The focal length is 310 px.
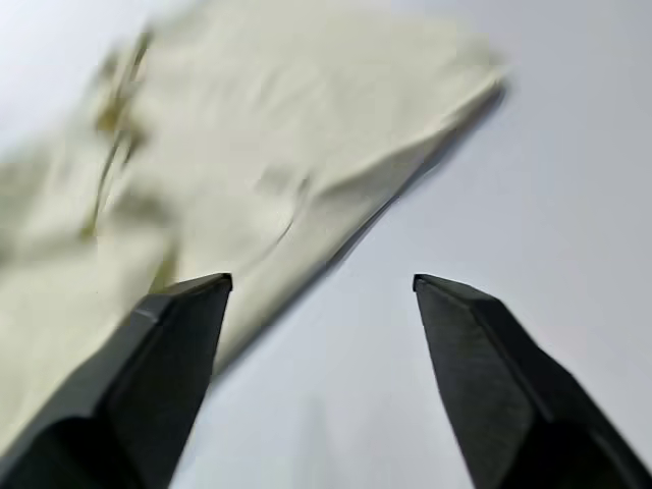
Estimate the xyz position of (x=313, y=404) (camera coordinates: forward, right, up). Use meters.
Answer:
(0.147, -0.007, -0.068)

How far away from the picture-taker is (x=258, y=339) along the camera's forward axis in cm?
16.5

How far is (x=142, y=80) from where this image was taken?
0.999 ft

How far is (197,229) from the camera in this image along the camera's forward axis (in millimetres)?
208

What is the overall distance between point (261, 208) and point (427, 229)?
0.108m

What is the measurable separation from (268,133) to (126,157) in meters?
0.118

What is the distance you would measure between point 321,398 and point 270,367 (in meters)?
0.030

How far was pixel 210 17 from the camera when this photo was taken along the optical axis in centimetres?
35.6

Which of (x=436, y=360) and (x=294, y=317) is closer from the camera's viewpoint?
(x=436, y=360)

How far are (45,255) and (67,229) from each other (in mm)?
22

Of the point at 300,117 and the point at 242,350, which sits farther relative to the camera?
the point at 300,117

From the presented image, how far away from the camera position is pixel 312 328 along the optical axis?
16.5 centimetres

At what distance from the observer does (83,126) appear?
0.920 feet

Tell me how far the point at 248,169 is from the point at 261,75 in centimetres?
11.6

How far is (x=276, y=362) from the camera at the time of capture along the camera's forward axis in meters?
0.158

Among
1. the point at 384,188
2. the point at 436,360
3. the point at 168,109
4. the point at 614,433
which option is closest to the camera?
the point at 614,433

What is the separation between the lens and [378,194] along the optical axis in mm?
204

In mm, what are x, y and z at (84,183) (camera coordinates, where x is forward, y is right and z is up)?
(242, -190, 61)

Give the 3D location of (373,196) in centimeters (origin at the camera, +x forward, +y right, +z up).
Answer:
(20.3, 3.0, 4.3)

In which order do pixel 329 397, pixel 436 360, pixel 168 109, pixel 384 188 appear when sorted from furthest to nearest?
pixel 168 109 → pixel 384 188 → pixel 329 397 → pixel 436 360

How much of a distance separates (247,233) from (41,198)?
18.1 centimetres

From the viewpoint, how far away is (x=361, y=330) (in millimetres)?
162
